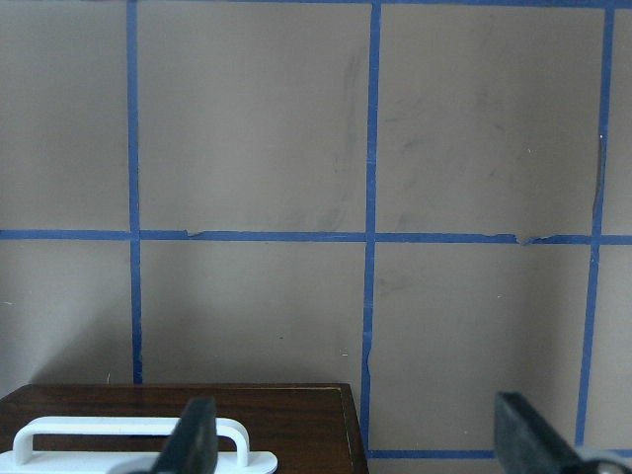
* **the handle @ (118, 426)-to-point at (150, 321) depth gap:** 16.5 cm.
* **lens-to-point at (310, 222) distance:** 47.7 cm.
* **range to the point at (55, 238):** 47.3 cm.
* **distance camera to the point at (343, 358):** 49.1 cm.
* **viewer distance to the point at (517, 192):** 47.7 cm.
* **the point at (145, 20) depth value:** 45.4 cm.
